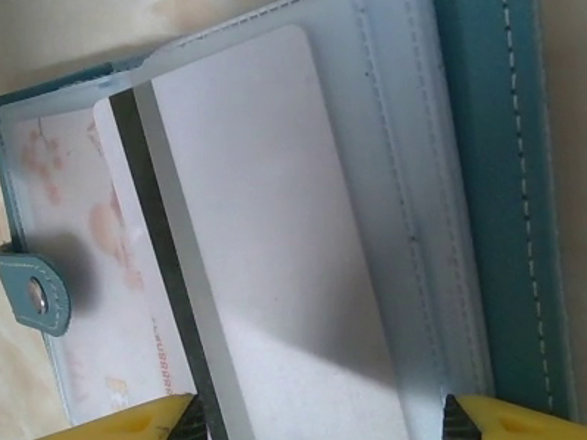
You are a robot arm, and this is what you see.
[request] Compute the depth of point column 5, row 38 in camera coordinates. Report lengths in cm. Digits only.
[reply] 17.4
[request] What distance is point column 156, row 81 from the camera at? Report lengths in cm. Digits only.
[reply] 10.9
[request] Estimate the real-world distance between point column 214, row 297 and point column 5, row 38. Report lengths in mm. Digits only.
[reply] 115
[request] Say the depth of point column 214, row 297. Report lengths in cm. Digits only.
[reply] 11.5
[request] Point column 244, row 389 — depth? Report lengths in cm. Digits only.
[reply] 11.6
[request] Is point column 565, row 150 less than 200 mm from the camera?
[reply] Yes
